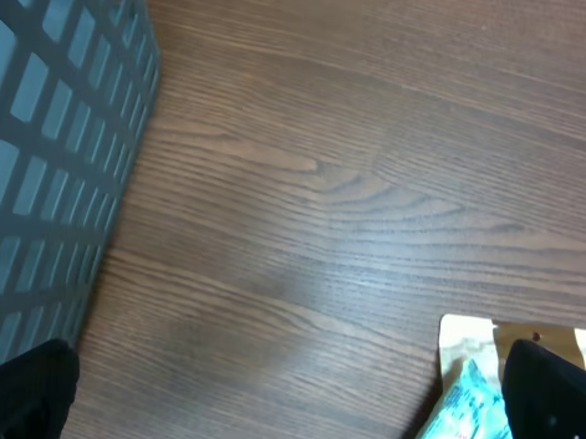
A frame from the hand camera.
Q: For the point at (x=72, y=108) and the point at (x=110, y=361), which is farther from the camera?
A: the point at (x=110, y=361)
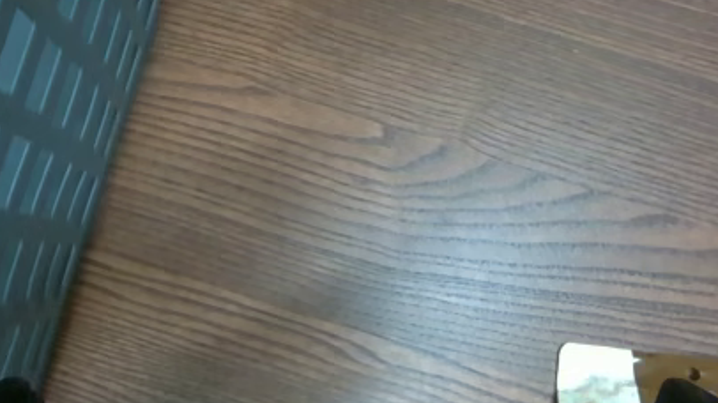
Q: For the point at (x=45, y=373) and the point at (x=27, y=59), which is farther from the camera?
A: the point at (x=45, y=373)
